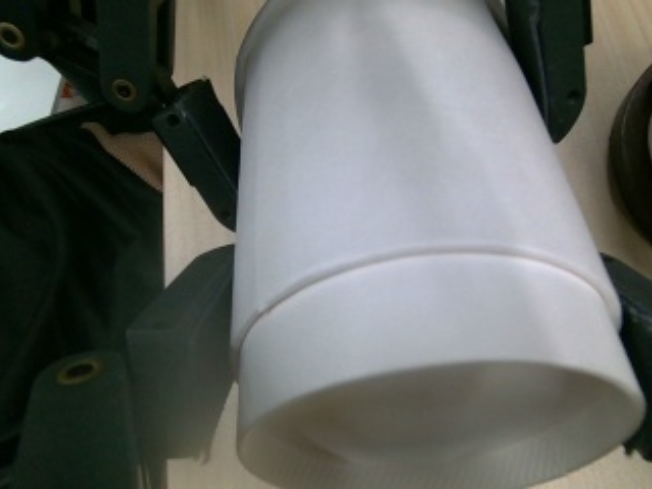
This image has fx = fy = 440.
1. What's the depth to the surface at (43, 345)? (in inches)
About 8.8 inches from the camera.
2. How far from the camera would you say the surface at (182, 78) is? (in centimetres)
It's about 22.1 centimetres away.
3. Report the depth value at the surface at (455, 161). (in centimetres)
The camera is 6.1 centimetres from the surface at (455, 161).
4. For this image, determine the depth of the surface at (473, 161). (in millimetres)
Depth: 62 millimetres.
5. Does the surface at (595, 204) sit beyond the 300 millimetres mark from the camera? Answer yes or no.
no
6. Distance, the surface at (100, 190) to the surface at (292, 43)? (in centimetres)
Straight line: 23.8 centimetres.
